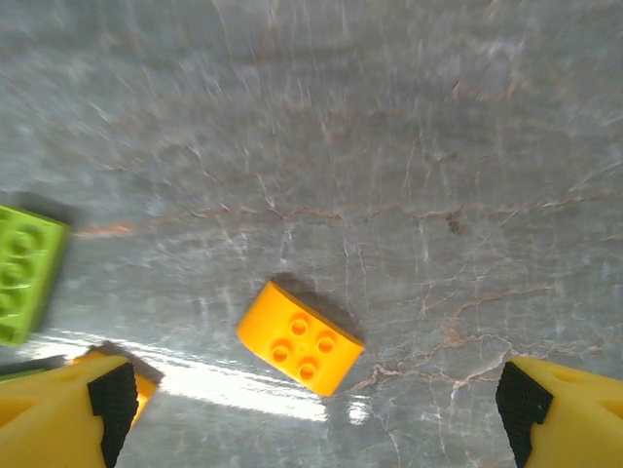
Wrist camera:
Q: If the gripper were directly over the green brick near <31, 238> but should be over the orange lego near <279, 329>, which way should it shift to correct the error, left or right?
A: right
Q: In a Ken Burns effect going from the orange lego near <279, 329> to the green brick near <31, 238>, does the view drift left or right?
A: left
